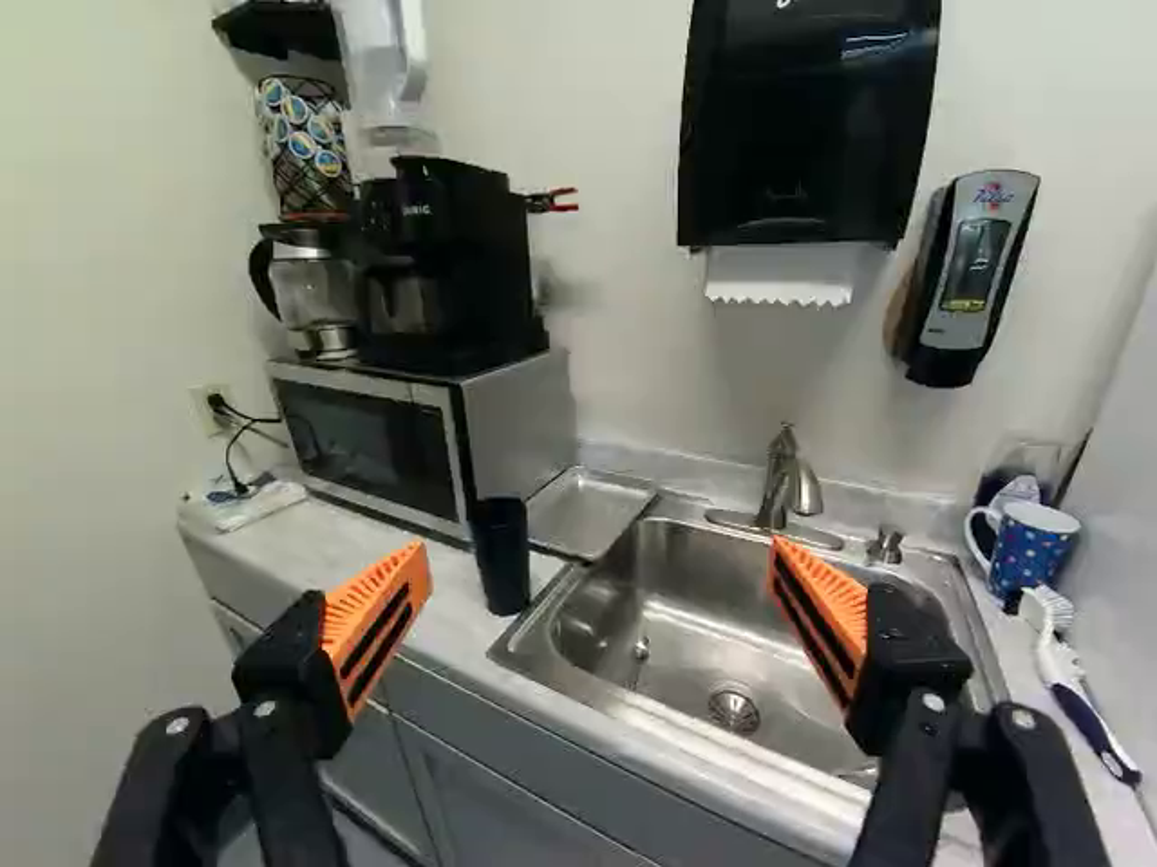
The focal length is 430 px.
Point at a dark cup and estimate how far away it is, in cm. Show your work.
Location: (499, 553)
Edges: (497, 497), (504, 614)
Span in pixels = √((504 − 497)² + (614 − 497)²) = 117 px
Physical span ≈ 16.6 cm
Distance from the camera = focal length × physical span ÷ span in pixels = 430 × 16.6 ÷ 117 = 61.0 cm
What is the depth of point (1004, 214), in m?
0.526
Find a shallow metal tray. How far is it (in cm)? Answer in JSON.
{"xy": [588, 515], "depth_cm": 85.0}
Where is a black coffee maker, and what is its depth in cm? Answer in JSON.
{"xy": [443, 264], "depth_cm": 69.0}
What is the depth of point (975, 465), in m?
0.706
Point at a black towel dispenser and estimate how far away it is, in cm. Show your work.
Location: (805, 127)
Edges: (680, 125), (928, 125)
Span in pixels = 928 − 680 = 248 px
Physical span ≈ 26.9 cm
Distance from the camera = focal length × physical span ÷ span in pixels = 430 × 26.9 ÷ 248 = 46.6 cm
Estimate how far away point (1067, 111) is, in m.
0.512
